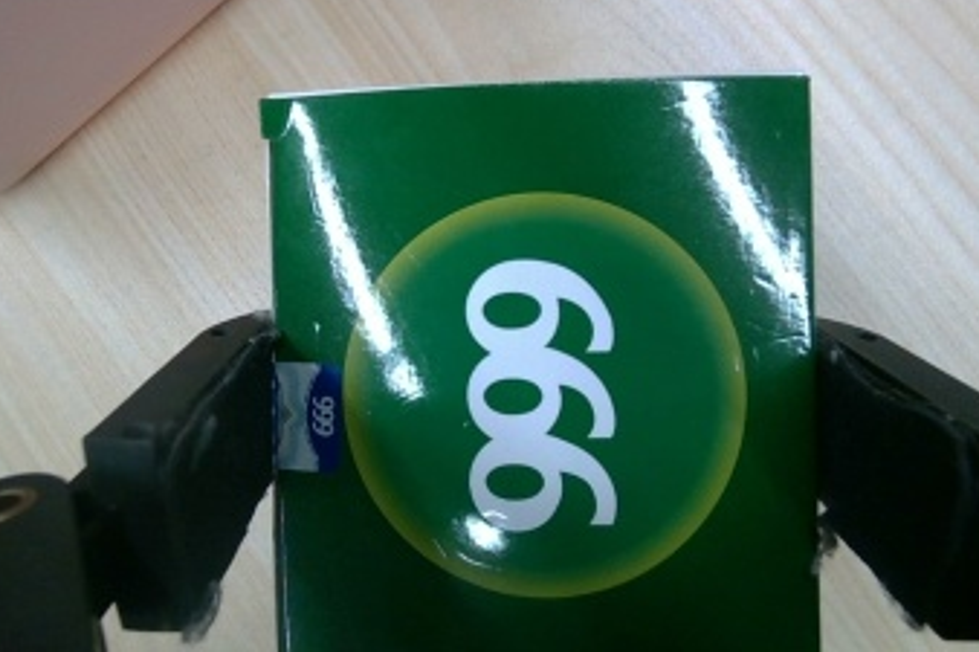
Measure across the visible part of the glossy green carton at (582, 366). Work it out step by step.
Real span ≈ 6.6 cm
Endpoints: (285, 373), (812, 361)
Span in the image = √((812 - 285)² + (373 - 361)²) = 527 px
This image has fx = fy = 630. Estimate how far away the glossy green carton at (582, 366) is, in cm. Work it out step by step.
Depth = focal length · real span / span in the image = 630 · 6.6 / 527 = 7.9 cm
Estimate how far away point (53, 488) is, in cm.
6.2
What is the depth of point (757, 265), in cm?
7.7
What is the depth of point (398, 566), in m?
0.080
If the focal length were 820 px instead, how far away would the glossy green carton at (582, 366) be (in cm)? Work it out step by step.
Depth = focal length · real span / span in the image = 820 · 6.6 / 527 = 10.3 cm
